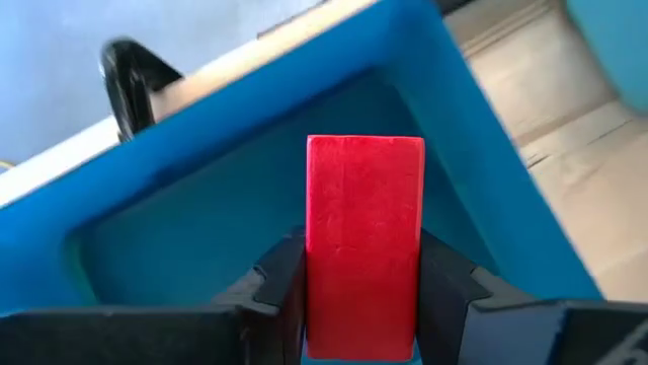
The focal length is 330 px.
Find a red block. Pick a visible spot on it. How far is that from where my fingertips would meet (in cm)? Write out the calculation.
Where the fingertips would meet: pixel (356, 243), depth ≈ 11.0 cm
Red block: pixel (365, 243), depth ≈ 8.4 cm
Ahead = object depth − fingertip depth = 8.4 − 11.0 = -2.6 cm
Right of the fingertips ≈ 0.0 cm
Down from the fingertips ≈ -0.4 cm
Straight-line distance = √(ahead² + right² + down²) = √((-2.6)² + 0.0² + (-0.4)²) = 2.6 cm
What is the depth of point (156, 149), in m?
0.162
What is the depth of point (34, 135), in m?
1.116
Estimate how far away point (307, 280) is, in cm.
8.6
